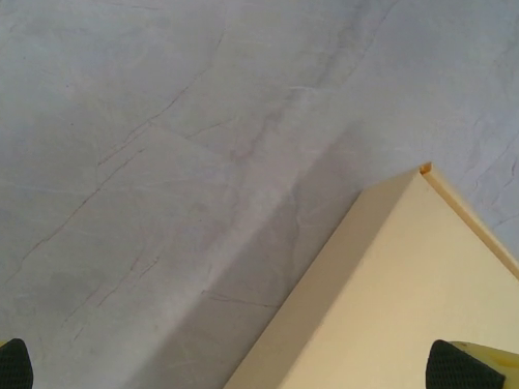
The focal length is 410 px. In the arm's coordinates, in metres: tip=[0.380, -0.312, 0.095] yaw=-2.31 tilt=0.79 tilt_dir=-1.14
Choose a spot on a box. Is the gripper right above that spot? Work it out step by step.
Box: pixel (398, 333)
Going straight down, the gripper lands at: (159, 344)
Offset right in the picture ~ 0.079 m
Offset up in the picture ~ 0.003 m
Picture right, in the arm's axes = (cos(yaw), sin(yaw)) = (cos(-2.31), sin(-2.31)) = (-0.674, -0.739)
Picture up, in the arm's axes = (-sin(yaw), cos(yaw)) = (0.739, -0.674)
Move = offset right * picture right + offset up * picture up = 0.079 * (-0.674, -0.739) + 0.003 * (0.739, -0.674) = (-0.051, -0.060) m
Goal = tip + move = (0.380, -0.312) + (-0.051, -0.060) = (0.329, -0.372) m
Distance to move = sqrt((-0.051)**2 + (-0.060)**2) = 0.079 m
Lined up (within 0.02 m)? 0.079 >= 0.02, so no
